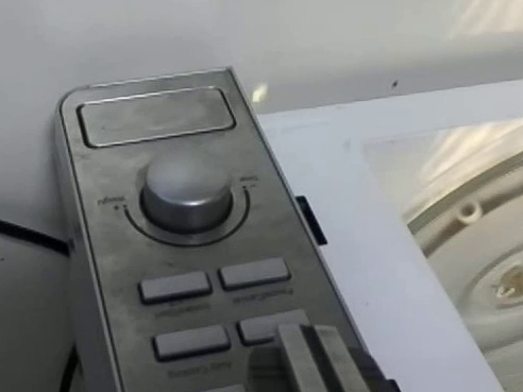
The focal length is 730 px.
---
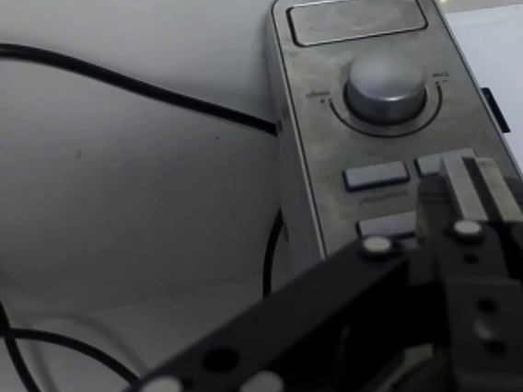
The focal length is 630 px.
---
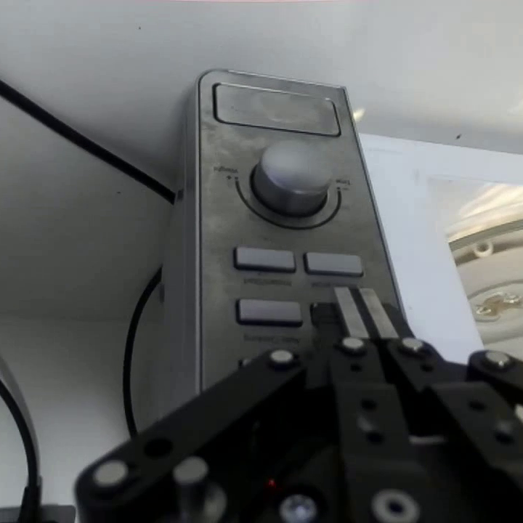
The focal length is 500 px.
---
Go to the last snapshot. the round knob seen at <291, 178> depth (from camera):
19.6 centimetres.
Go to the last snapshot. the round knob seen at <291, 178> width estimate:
3.1 centimetres.
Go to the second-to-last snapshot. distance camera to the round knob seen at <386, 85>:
24.2 centimetres.
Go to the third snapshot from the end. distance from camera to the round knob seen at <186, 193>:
25.0 centimetres.
